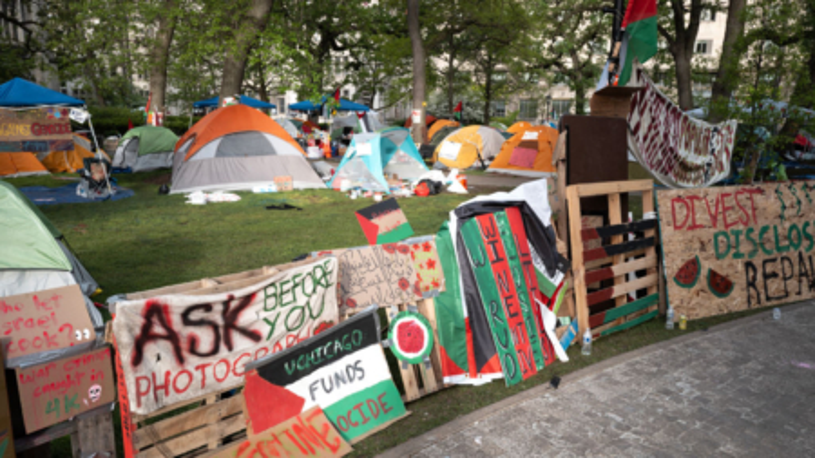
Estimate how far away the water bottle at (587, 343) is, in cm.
490.8
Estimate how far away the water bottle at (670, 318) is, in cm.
550.8
